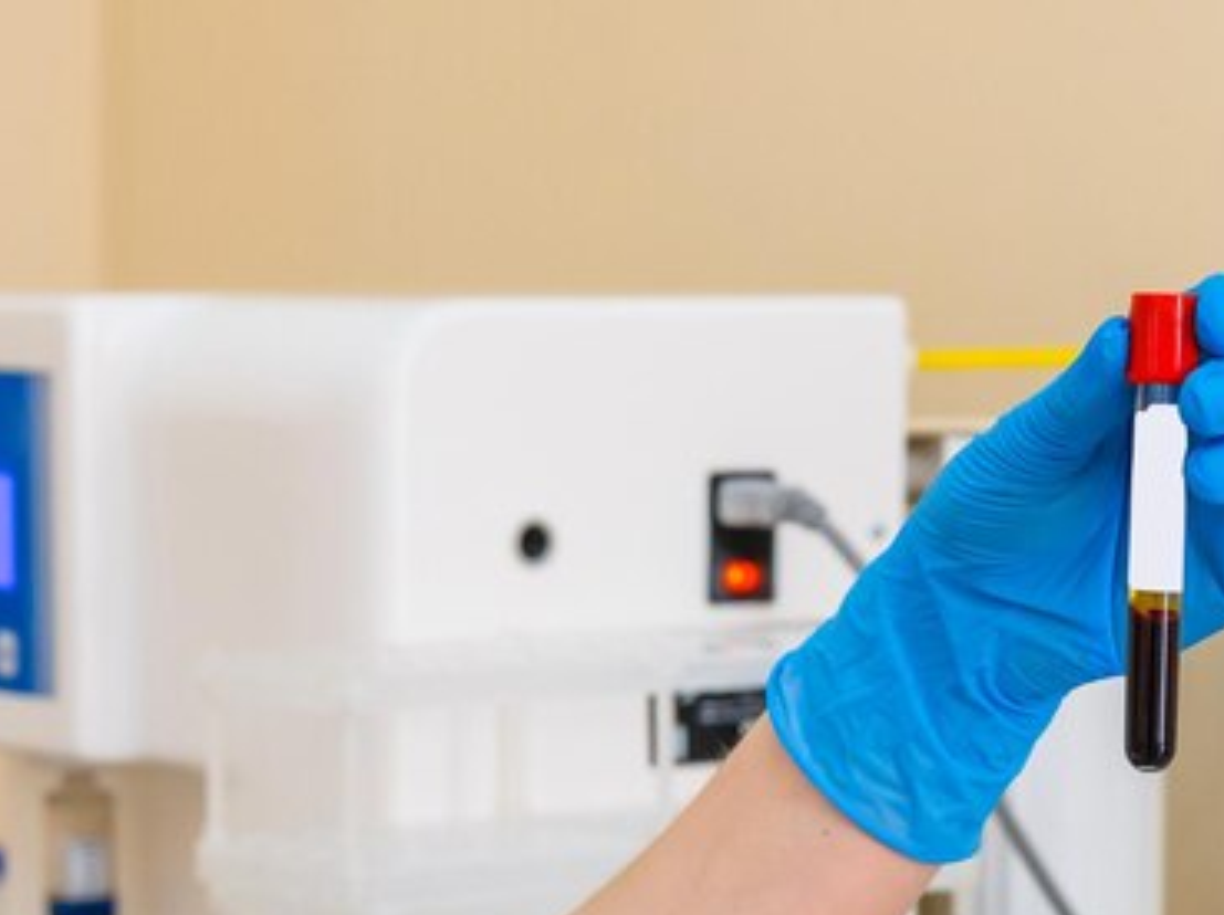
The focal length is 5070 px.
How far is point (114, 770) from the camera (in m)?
1.89
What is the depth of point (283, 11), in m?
2.56
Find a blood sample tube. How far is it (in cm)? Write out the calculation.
Position in the image: (1156, 522)
Edge pixels: (1149, 770), (1162, 293)
Size in the image = √((1162 − 1149)² + (770 − 293)²) = 477 px
Real size ≈ 12.1 cm
Distance = focal length × real size ÷ size in the image = 5070 × 12.1 ÷ 477 = 128.6 cm
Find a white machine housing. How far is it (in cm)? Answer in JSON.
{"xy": [396, 575], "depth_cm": 170.7}
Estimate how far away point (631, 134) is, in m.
2.29
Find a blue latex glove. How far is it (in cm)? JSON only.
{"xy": [1056, 575], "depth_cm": 136.5}
